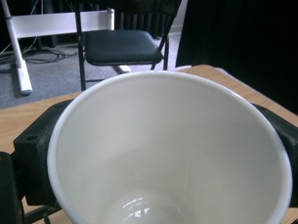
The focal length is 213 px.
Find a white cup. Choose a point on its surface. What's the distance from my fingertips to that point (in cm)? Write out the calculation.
Where the fingertips would meet: at (153, 120), depth ≈ 11.4 cm
White cup: at (168, 151), depth ≈ 11.2 cm
Forward = object depth - fingertip depth = 11.2 - 11.4 = -0.2 cm
Right of the fingertips ≈ 0.8 cm
Down from the fingertips ≈ 1.6 cm
Total distance = sqrt(forward^2 + right^2 + down^2) = sqrt((-0.2)^2 + 0.8^2 + 1.6^2) = 1.8 cm
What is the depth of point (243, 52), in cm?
128.7
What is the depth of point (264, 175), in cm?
7.2
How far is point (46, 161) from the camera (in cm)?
7.3
